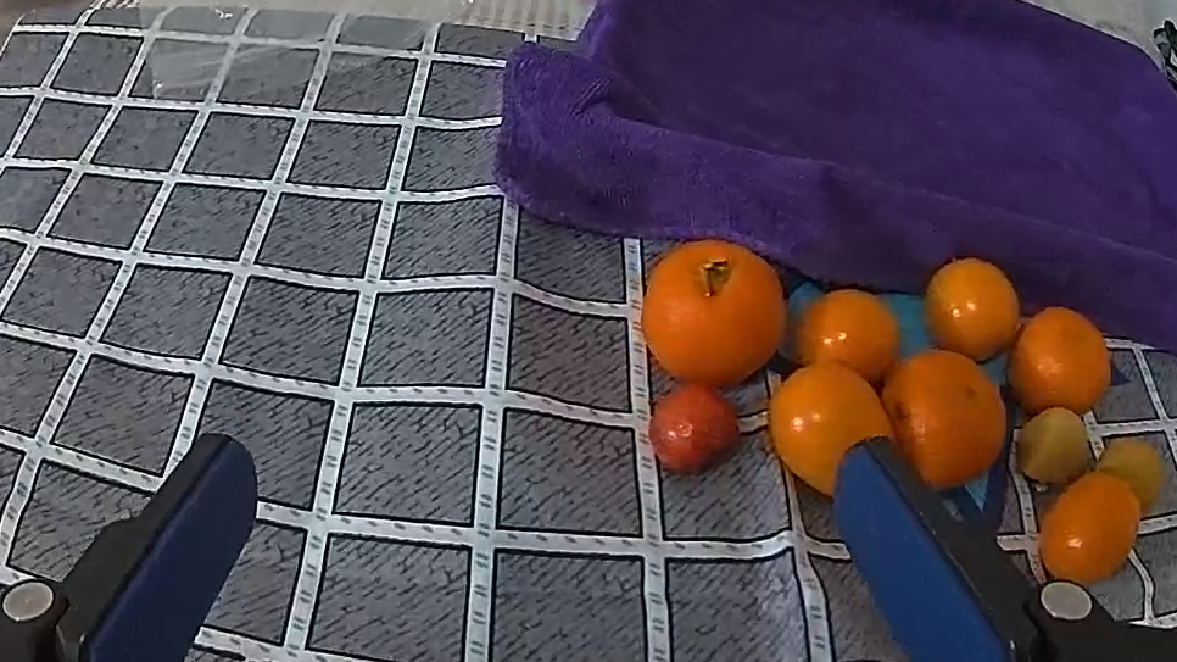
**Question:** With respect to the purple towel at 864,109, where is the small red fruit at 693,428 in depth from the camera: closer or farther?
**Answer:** closer

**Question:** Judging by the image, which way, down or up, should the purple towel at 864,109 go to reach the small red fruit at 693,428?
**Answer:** down

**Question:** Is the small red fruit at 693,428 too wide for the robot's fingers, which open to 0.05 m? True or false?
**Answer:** false

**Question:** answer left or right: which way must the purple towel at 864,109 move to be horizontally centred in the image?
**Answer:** left

